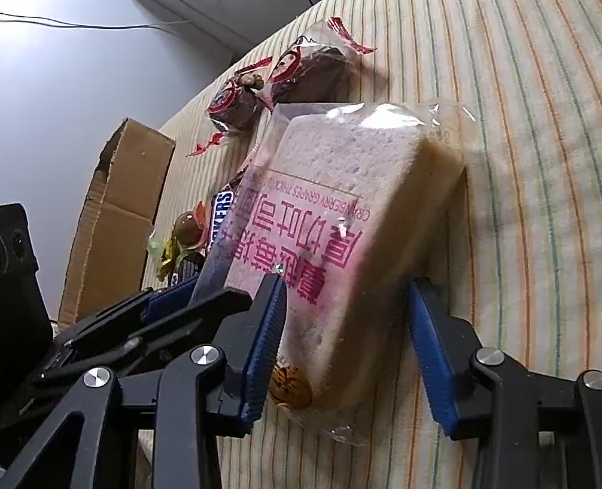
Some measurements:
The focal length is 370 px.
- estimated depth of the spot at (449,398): 6.9 cm.
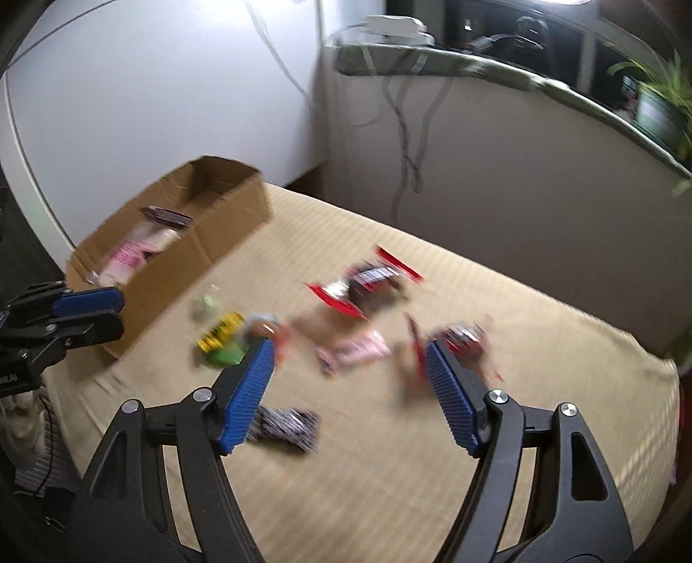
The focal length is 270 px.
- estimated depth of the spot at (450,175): 50.9 cm.
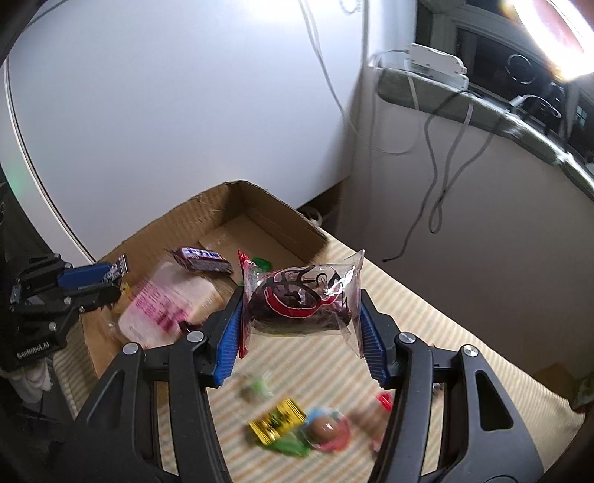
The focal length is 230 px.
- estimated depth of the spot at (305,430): 14.2 cm.
